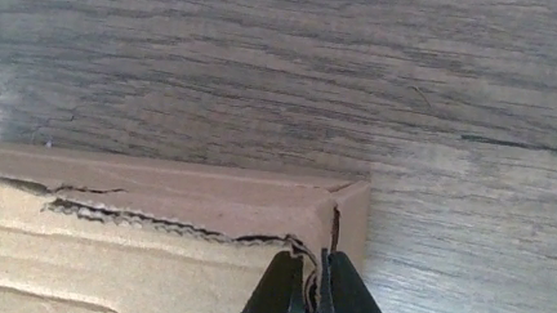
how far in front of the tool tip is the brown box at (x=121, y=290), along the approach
around 2.0 centimetres
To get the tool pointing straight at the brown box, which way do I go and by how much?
left by 4.7 centimetres, down by 2.4 centimetres
